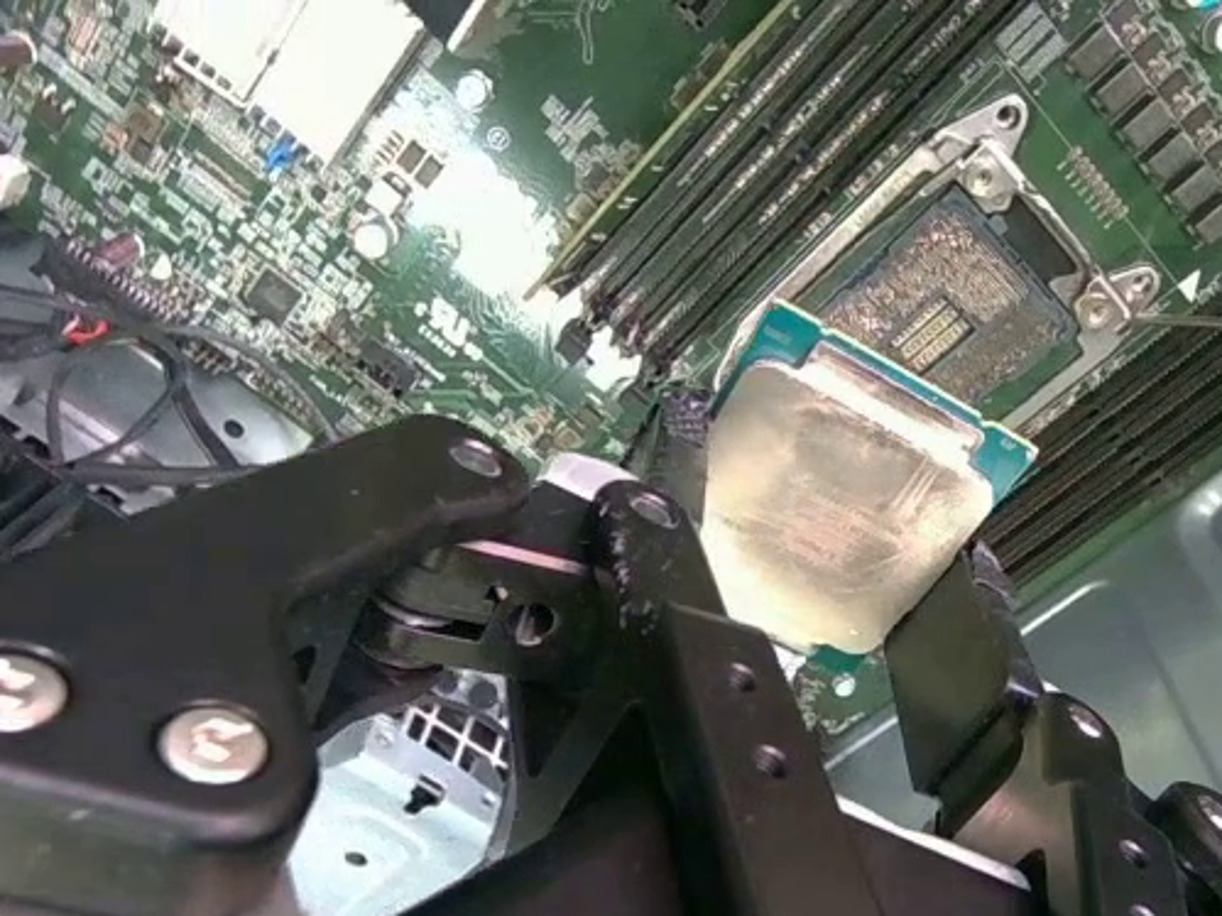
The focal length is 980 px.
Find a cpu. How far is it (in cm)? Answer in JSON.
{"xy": [816, 525], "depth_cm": 14.6}
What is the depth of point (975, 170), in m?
0.228
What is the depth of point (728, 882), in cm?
6.7
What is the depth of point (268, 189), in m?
0.238
